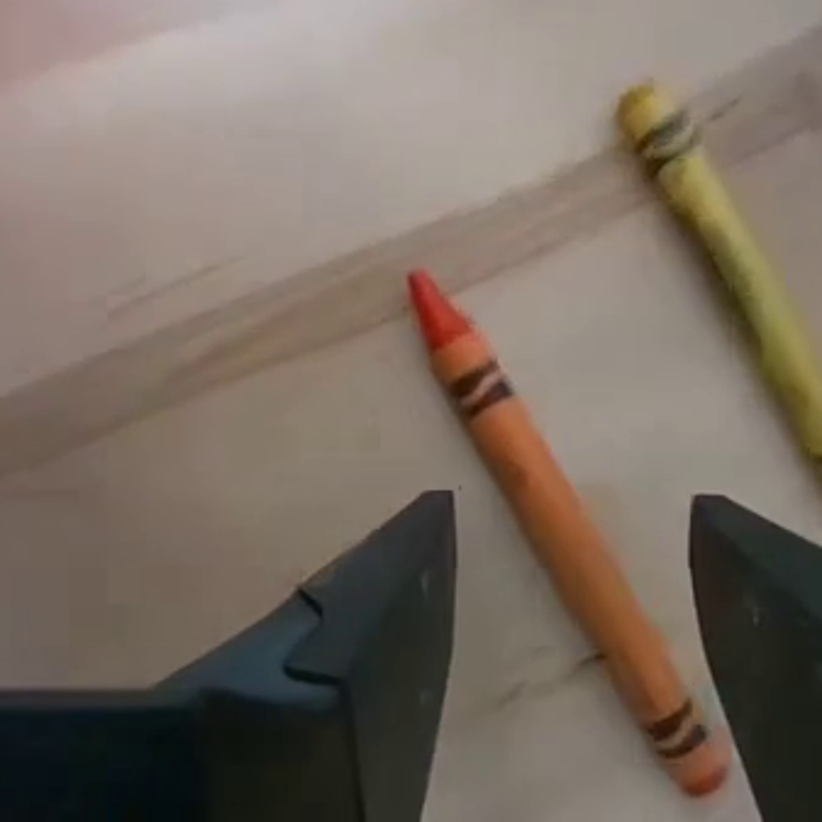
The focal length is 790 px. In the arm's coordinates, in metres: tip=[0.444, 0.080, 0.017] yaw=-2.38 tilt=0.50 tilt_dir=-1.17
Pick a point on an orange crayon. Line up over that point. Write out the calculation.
Orange crayon: pixel (523, 462)
Going straight down, the gripper lands at: (551, 522)
Offset right in the picture ≈ -0.004 m
Offset up in the picture ≈ 0.010 m
Picture right, in the arm's axes = (cos(yaw), sin(yaw)) = (cos(-2.38), sin(-2.38)) = (-0.724, -0.690)
Picture up, in the arm's axes = (-sin(yaw), cos(yaw)) = (0.690, -0.724)
Move = offset right * picture right + offset up * picture up = -0.004 * (-0.724, -0.690) + 0.010 * (0.690, -0.724) = (0.010, -0.004) m
Goal = tip + move = (0.444, 0.080) + (0.010, -0.004) = (0.454, 0.076) m
Length of the move = sqrt(0.010^2 + (-0.004)^2) = 0.011 m
Lined up to begin with (within 0.02 m)? 0.011 < 0.02, so yes
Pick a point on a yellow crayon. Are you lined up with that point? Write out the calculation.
Yellow crayon: pixel (762, 328)
Going straight down, the gripper lands at: (551, 522)
Offset right in the picture ≈ 0.037 m
Offset up in the picture ≈ 0.033 m
Picture right, in the arm's axes = (cos(yaw), sin(yaw)) = (cos(-2.38), sin(-2.38)) = (-0.724, -0.690)
Picture up, in the arm's axes = (-sin(yaw), cos(yaw)) = (0.690, -0.724)
Move = offset right * picture right + offset up * picture up = 0.037 * (-0.724, -0.690) + 0.033 * (0.690, -0.724) = (-0.004, -0.049) m
Goal = tip + move = (0.444, 0.080) + (-0.004, -0.049) = (0.440, 0.031) m
Length of the move = sqrt((-0.004)^2 + (-0.049)^2) = 0.049 m
Lined up (within 0.02 m)? 0.049 >= 0.02, so no
